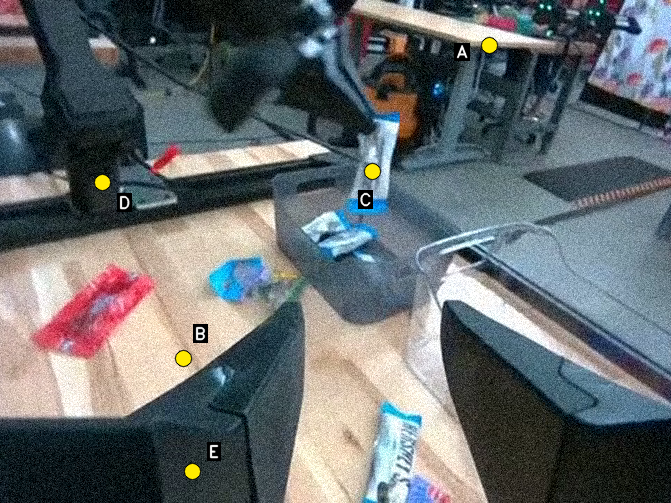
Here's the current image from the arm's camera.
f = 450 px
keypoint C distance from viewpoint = 378 millimeters.
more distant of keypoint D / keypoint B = Keypoint D.
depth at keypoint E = 40 millimeters.
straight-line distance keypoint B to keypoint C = 226 millimeters.
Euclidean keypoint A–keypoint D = 2386 millimeters.
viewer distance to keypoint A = 2381 millimeters.
